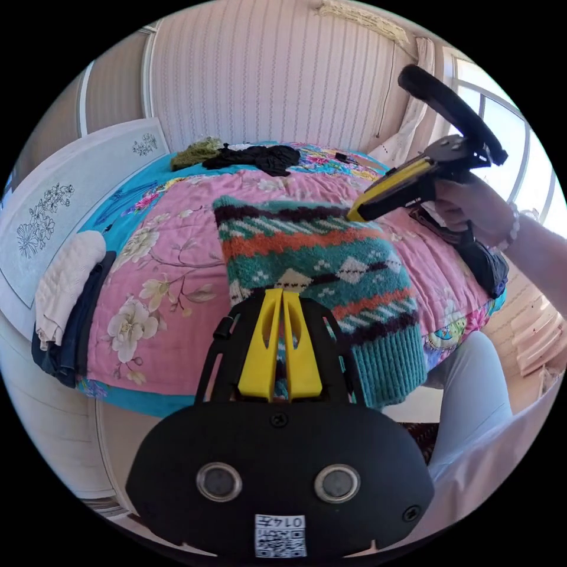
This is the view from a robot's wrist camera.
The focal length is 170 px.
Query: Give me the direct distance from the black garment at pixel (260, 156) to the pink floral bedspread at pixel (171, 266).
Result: 0.84 metres.
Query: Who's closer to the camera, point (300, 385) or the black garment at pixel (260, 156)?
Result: Point (300, 385).
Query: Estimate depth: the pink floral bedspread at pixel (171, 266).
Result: 0.30 metres.
